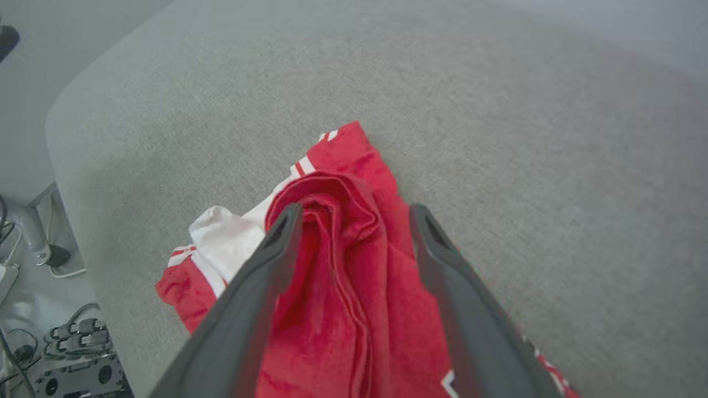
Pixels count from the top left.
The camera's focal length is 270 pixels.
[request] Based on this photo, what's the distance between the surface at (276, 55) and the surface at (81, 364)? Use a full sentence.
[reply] From the surface at (276, 55) to the surface at (81, 364) it is 0.525 m.
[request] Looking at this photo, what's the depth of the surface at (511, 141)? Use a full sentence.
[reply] In this image, the depth of the surface at (511, 141) is roughly 0.191 m.
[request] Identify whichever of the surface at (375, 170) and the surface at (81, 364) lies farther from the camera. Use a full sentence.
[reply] Between the surface at (81, 364) and the surface at (375, 170), the one that lies farther from the camera is the surface at (81, 364).
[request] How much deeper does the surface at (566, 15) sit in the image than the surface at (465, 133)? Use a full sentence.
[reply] From the camera, the surface at (566, 15) is more distant than the surface at (465, 133) by 0.059 m.
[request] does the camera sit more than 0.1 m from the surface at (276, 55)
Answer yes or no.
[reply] Yes
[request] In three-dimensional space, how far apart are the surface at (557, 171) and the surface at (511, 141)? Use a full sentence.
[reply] The surface at (511, 141) lies at a distance from the surface at (557, 171) of about 0.036 m.
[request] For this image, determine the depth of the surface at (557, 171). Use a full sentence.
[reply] The range from the camera to the surface at (557, 171) is 0.175 m.
